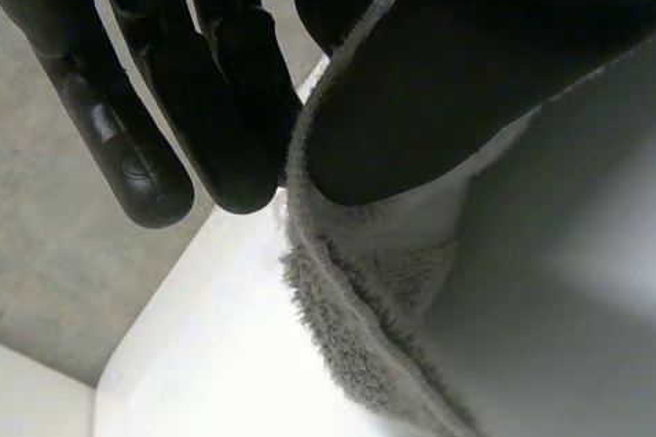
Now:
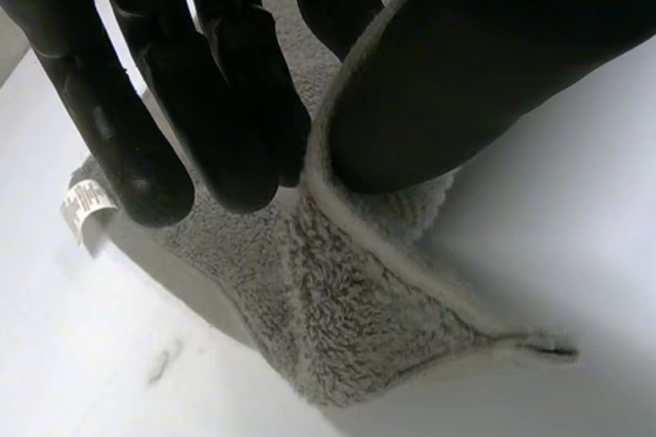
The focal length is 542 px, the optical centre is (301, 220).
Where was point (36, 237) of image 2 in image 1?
[295, 331]
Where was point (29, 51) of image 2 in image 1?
hidden
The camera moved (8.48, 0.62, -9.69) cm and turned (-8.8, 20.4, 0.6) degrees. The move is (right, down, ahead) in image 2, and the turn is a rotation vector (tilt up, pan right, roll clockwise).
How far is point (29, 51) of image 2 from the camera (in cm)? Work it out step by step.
Match in image 1: hidden, so can't triangulate
Estimated depth ≈ 69.1 cm
